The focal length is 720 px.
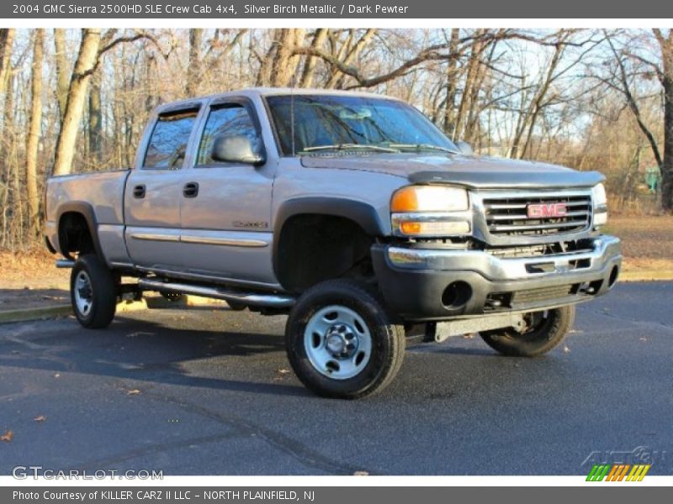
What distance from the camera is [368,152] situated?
5.52m

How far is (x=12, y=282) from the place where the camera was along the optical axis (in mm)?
10578

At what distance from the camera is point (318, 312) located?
508cm

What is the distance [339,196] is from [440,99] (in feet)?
76.2

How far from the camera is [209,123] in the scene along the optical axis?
642 centimetres

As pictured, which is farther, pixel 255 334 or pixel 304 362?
pixel 255 334

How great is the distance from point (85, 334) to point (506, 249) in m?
4.78

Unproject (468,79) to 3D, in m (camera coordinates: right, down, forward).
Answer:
(3.27, -4.27, 17.86)

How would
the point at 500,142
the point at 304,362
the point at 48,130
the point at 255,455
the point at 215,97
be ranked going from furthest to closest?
the point at 500,142 > the point at 48,130 > the point at 215,97 > the point at 304,362 > the point at 255,455

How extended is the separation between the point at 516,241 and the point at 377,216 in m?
0.94

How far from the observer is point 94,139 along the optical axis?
948 inches

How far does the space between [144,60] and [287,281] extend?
14.1 metres

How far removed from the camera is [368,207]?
4695mm

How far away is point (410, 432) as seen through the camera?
4395 millimetres

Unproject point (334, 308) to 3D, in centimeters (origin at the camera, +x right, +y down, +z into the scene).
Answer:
(-1, 39, 501)

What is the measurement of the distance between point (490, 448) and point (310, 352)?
1.52 meters

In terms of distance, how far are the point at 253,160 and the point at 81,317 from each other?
352 cm

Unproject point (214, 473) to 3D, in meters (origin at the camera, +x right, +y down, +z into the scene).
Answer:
(-0.64, 1.16, 3.79)

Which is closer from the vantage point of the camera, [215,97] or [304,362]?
[304,362]

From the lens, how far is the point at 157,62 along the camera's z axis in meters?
15.5

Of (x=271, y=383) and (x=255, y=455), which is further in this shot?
(x=271, y=383)

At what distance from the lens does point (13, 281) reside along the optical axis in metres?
10.7

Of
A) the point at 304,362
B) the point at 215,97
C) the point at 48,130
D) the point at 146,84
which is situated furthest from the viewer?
the point at 48,130
